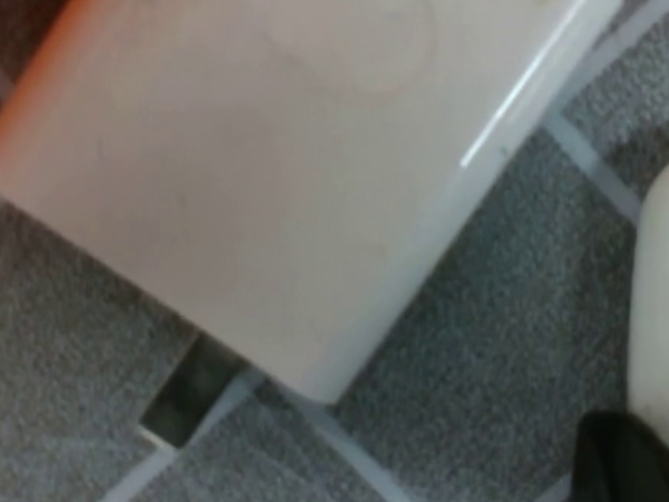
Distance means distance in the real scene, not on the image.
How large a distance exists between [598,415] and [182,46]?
0.212 feet

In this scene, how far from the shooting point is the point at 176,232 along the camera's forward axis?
8.9cm

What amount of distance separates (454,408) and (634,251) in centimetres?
3.1

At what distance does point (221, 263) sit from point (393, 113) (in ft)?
0.071

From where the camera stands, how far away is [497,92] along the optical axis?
0.085 m

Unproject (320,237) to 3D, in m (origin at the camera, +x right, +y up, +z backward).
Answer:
(-0.001, 0.001, -0.087)

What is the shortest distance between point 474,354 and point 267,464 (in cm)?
3.2

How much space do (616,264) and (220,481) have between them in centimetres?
6.0

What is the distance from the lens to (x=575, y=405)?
0.399 feet

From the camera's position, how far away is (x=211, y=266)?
3.50 inches

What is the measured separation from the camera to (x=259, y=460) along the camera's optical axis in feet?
0.407

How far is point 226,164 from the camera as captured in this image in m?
0.087

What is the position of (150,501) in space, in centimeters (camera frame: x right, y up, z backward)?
(-2.5, -3.4, -12.5)

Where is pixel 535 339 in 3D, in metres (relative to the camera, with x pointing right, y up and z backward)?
(0.026, -0.012, -0.120)

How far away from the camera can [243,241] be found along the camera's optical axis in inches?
3.48

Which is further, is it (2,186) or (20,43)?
(20,43)

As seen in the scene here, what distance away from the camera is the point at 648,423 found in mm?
109

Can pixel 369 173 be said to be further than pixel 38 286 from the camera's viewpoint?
No

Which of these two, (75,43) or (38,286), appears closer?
(75,43)

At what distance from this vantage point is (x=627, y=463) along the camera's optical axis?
96mm
